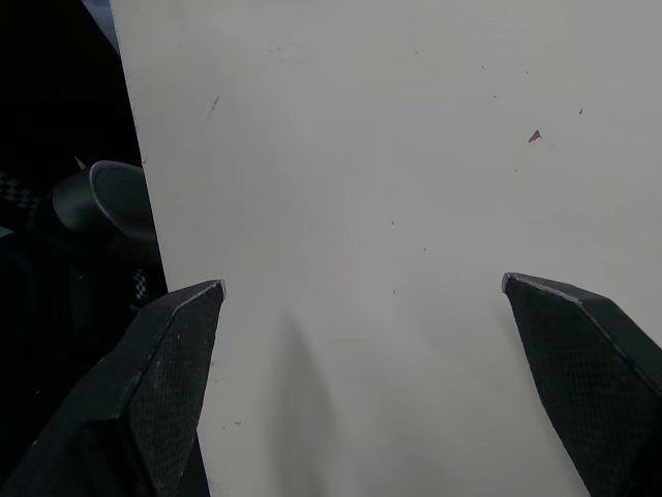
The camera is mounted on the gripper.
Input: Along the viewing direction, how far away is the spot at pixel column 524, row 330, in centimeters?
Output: 9.5cm
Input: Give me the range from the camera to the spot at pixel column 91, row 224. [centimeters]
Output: 34.4cm
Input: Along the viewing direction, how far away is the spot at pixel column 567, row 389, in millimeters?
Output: 75mm
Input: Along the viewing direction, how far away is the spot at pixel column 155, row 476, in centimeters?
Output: 6.3cm
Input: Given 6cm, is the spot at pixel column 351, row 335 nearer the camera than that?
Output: no
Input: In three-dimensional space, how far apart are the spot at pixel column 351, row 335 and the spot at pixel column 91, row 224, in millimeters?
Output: 299mm
